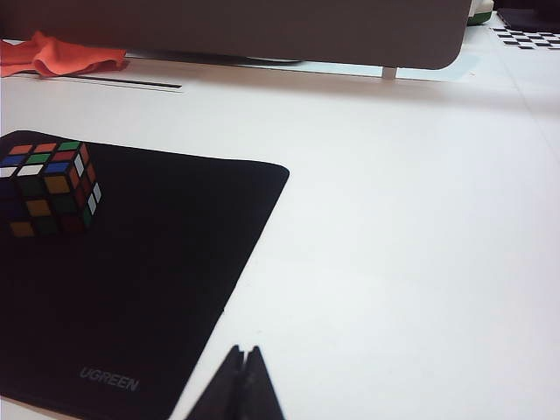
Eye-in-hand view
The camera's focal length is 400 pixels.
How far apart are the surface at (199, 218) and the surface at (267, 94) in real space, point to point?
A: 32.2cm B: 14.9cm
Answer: A
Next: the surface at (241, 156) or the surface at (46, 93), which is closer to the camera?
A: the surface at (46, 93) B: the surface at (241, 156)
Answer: B
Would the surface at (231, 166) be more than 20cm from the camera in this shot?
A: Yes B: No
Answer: A
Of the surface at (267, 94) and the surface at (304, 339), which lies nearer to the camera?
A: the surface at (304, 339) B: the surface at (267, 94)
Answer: A
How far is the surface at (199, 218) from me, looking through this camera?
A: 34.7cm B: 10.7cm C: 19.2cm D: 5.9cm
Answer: A
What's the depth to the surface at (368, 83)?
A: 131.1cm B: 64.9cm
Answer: B
